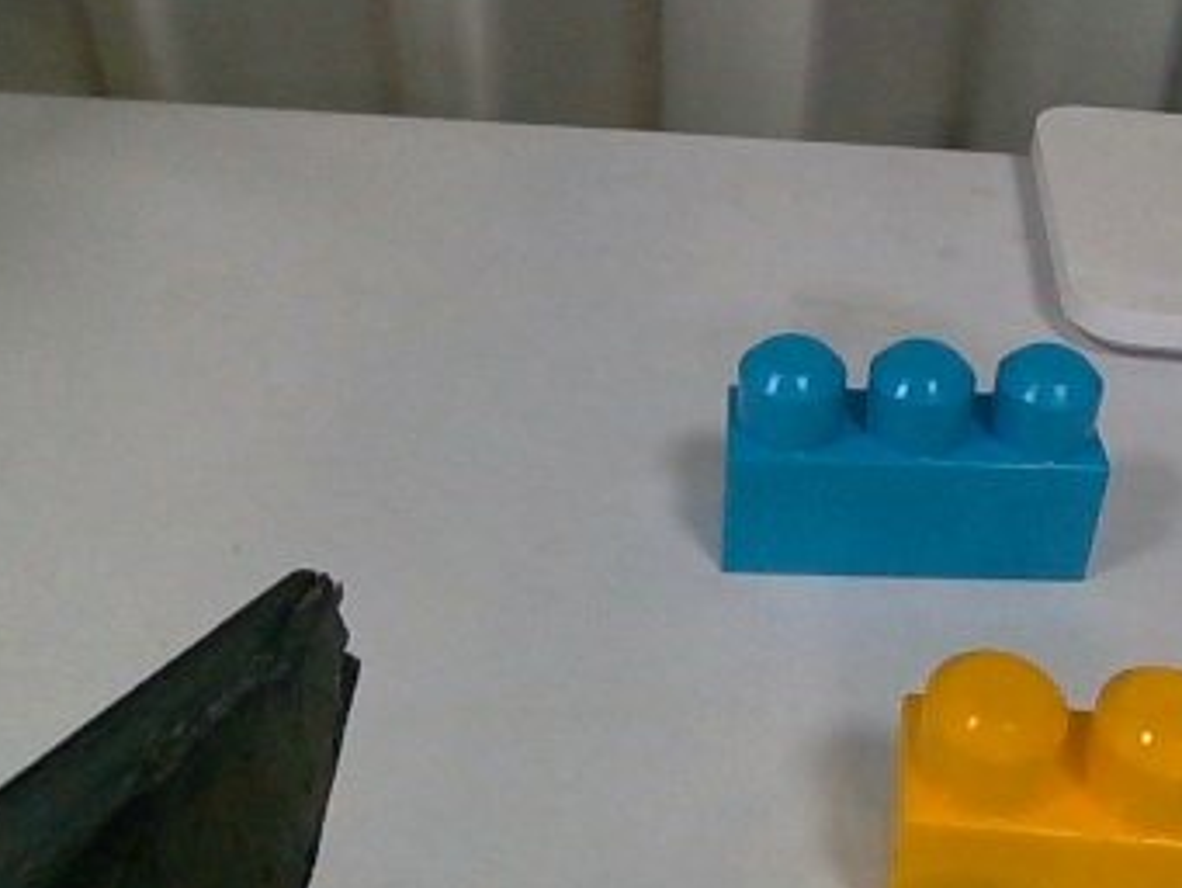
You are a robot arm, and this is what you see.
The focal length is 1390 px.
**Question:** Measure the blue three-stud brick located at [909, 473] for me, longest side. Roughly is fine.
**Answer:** 9 centimeters

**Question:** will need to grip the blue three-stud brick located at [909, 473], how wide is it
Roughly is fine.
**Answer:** 6 centimeters

